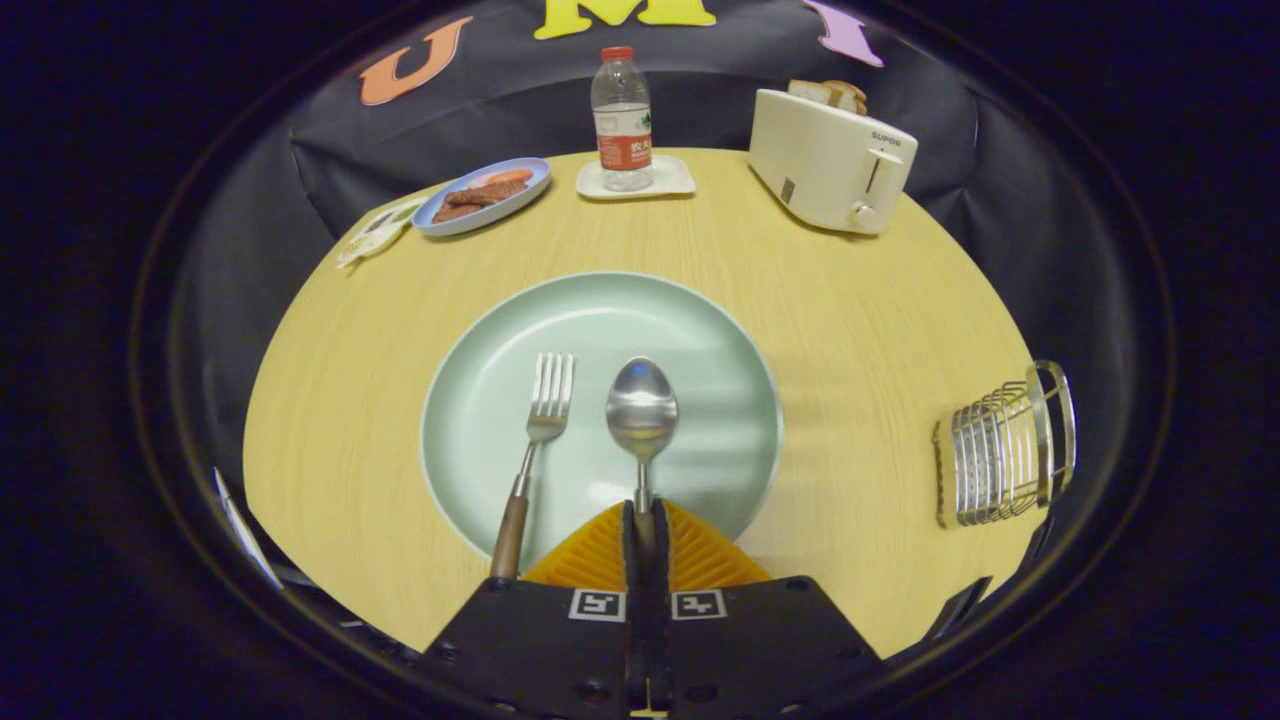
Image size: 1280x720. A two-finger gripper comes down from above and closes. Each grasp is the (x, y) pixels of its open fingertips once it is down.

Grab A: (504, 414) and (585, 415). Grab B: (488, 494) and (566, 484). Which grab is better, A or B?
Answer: B

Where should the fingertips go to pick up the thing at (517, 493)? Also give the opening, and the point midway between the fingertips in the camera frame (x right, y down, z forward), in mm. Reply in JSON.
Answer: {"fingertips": [[501, 497], [557, 503]], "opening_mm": 33, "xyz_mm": [-65, 82, 149]}

